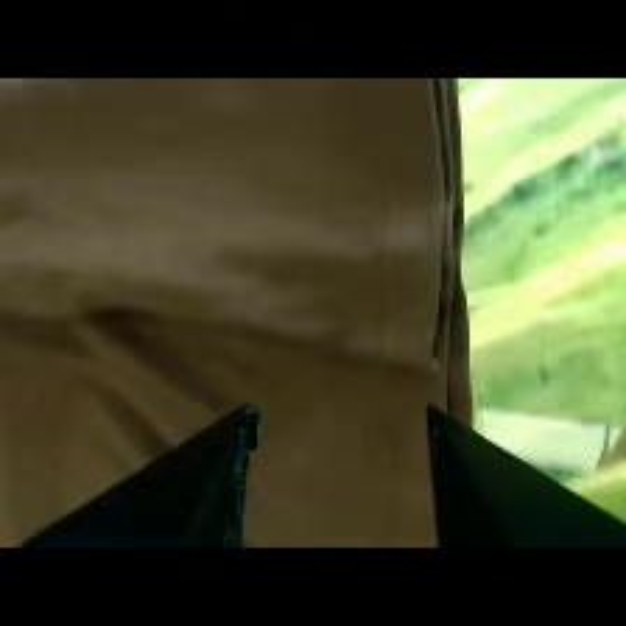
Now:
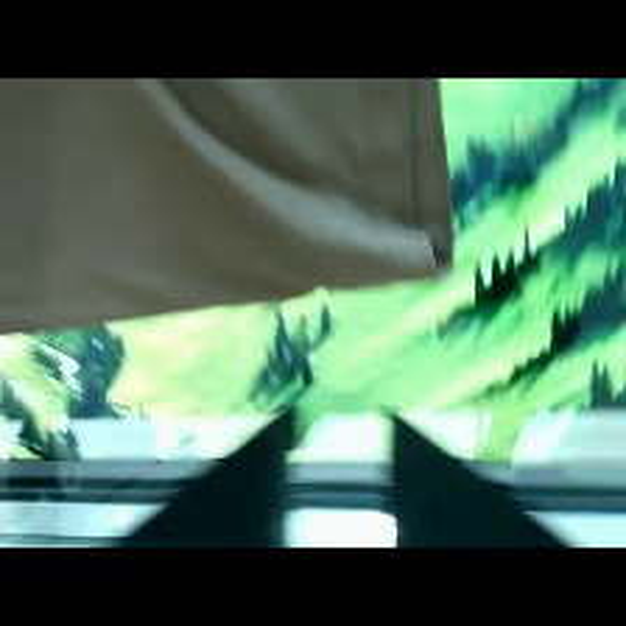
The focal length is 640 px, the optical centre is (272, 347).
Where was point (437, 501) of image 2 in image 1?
on the gripper
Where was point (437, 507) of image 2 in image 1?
on the gripper
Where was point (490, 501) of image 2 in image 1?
on the gripper
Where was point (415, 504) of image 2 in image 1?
on the gripper
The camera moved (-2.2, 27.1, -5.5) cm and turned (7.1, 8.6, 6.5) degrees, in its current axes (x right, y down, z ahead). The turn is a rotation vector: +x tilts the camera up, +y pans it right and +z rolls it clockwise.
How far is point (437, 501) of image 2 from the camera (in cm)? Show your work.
In image 1: it moves with the camera, so can't triangulate
Depth ≈ 11.2 cm
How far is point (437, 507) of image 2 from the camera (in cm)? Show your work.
In image 1: it moves with the camera, so can't triangulate
Depth ≈ 11.1 cm
